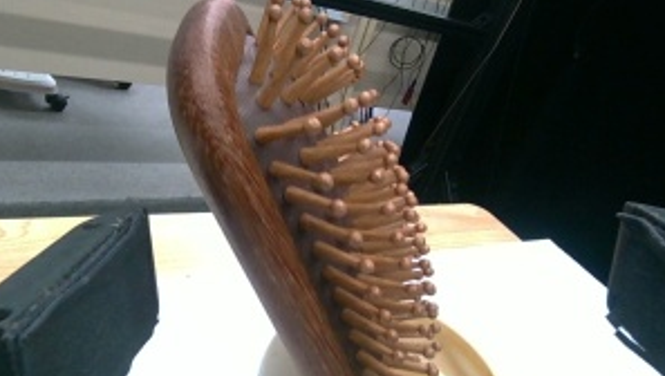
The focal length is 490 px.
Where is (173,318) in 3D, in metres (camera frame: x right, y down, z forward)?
(-0.096, 0.079, 0.290)

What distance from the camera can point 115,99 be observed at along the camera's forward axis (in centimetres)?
187.9

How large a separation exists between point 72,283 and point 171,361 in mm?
221

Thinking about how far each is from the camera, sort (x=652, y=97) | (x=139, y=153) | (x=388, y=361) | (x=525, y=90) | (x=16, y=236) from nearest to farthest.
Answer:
(x=388, y=361) → (x=16, y=236) → (x=652, y=97) → (x=525, y=90) → (x=139, y=153)

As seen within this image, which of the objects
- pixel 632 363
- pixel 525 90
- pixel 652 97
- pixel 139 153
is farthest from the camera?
pixel 139 153

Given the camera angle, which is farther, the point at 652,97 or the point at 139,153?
the point at 139,153

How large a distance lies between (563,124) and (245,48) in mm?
1405

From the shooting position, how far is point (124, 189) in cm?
141.9

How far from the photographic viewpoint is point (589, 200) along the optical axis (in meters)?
1.28

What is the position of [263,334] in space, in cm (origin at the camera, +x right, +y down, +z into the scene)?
(-4.3, 9.1, 30.1)

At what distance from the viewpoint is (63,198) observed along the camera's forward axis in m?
1.31

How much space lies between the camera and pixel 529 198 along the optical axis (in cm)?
144.7

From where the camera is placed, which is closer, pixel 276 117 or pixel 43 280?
pixel 43 280

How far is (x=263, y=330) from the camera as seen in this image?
0.30 m

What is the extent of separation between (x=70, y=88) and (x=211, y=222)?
1.73m

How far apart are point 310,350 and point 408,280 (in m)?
0.03

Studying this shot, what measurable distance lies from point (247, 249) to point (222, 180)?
1.5cm

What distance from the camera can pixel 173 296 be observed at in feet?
1.00

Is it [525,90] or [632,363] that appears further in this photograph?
[525,90]

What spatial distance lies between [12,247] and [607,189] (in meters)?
1.30

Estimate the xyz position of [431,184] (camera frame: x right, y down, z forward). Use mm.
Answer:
(296, -10, 1467)

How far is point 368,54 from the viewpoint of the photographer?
156.0 centimetres

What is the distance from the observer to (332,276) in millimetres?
104
